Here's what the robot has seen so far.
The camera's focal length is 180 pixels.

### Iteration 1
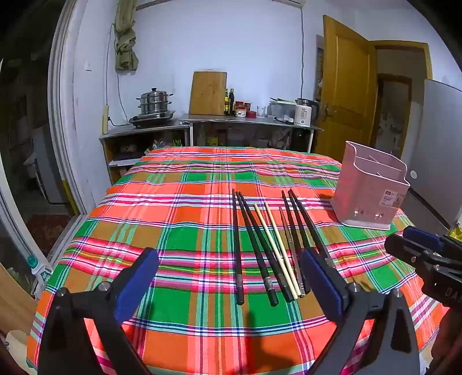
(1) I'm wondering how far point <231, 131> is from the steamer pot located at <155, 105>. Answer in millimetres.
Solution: About 732 millimeters
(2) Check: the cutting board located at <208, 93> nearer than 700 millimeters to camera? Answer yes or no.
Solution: No
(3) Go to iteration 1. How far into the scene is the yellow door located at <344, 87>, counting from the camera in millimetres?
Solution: About 1174 millimeters
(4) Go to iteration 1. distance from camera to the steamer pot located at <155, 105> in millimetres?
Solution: About 1172 millimeters

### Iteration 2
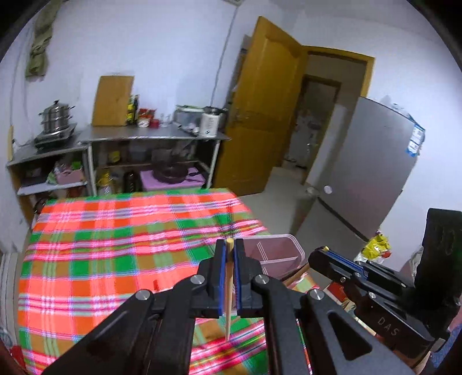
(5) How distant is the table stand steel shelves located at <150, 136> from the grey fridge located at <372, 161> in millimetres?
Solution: About 1419 millimeters
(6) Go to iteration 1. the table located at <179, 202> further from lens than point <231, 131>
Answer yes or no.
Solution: No
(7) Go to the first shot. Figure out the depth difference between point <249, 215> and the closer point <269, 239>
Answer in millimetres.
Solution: About 48 millimeters
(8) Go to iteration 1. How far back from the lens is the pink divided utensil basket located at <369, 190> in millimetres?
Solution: About 236 millimeters
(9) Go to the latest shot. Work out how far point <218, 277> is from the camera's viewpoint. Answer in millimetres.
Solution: About 82 millimeters
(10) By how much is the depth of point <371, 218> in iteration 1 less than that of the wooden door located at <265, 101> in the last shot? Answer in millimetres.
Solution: 1248 millimeters
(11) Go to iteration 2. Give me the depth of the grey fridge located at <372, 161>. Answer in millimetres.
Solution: About 758 millimeters
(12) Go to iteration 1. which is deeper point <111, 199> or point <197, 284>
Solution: Point <111, 199>
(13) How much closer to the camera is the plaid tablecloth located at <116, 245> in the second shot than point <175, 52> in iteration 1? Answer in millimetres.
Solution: 826 millimeters
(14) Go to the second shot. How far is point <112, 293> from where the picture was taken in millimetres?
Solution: About 264 millimeters
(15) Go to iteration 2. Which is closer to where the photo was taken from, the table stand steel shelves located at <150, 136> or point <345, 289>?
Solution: Point <345, 289>
